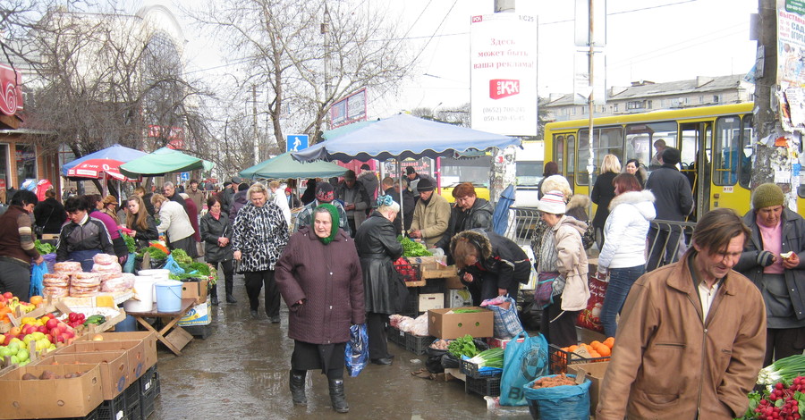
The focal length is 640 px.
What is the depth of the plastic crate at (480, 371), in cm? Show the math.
Endpoints: (459, 366), (500, 376)
Real span ≈ 38.4 cm
Apparent span = √((500 - 459)² + (376 - 366)²) = 42 px
Depth = focal length × real span / apparent span = 640 × 38.4 / 42 = 585.1 cm
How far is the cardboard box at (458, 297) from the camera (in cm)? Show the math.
Endpoints: (447, 300), (472, 300)
Real span ≈ 31.8 cm
Apparent span = 472 - 447 = 25 px
Depth = focal length × real span / apparent span = 640 × 31.8 / 25 = 814.1 cm
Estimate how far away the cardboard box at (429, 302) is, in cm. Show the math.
Endpoints: (418, 302), (444, 302)
Real span ≈ 34.6 cm
Apparent span = 444 - 418 = 26 px
Depth = focal length × real span / apparent span = 640 × 34.6 / 26 = 851.7 cm
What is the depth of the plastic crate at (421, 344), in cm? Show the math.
Endpoints: (404, 338), (434, 338)
Real span ≈ 34.9 cm
Apparent span = 434 - 404 = 30 px
Depth = focal length × real span / apparent span = 640 × 34.9 / 30 = 744.5 cm
